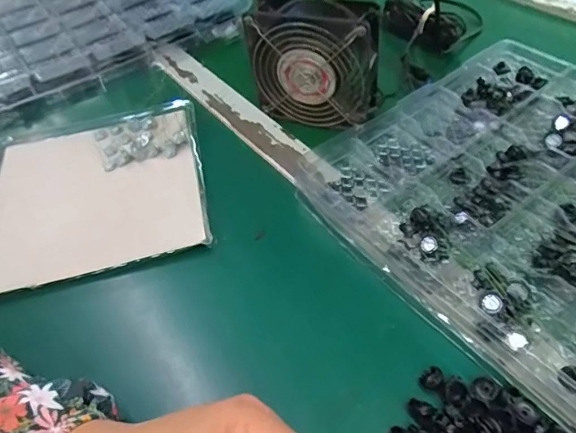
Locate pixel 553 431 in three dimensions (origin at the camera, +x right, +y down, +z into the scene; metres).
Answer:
(0.151, 0.122, 0.253)

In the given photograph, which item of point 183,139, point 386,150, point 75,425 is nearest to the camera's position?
point 75,425

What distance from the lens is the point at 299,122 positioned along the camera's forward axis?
48.8 centimetres

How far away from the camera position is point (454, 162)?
0.388 meters

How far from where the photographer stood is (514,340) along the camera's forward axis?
0.937 feet

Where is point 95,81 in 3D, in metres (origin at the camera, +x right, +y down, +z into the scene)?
(-0.237, -0.165, 0.549)

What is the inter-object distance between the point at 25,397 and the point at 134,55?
44.8cm

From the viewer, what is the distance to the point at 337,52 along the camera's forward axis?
402mm

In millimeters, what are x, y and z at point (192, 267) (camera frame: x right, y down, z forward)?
(-80, 43, 375)

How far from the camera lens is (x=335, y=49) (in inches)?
15.79

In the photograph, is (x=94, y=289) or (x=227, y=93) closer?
(x=94, y=289)

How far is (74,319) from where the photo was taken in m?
0.368

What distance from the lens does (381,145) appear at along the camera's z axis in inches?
16.09

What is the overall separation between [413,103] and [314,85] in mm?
100

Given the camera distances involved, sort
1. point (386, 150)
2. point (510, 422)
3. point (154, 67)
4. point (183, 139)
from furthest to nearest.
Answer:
1. point (154, 67)
2. point (183, 139)
3. point (386, 150)
4. point (510, 422)

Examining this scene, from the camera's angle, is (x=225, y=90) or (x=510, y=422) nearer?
(x=510, y=422)

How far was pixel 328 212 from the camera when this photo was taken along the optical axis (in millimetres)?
370

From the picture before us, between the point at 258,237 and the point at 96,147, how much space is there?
212 millimetres

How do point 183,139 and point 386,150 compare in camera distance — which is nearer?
point 386,150

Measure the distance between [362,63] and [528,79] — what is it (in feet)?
0.612

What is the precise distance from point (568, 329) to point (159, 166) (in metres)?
0.366

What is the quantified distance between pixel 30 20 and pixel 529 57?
66.9 cm

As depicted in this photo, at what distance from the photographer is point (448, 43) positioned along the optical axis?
551 millimetres
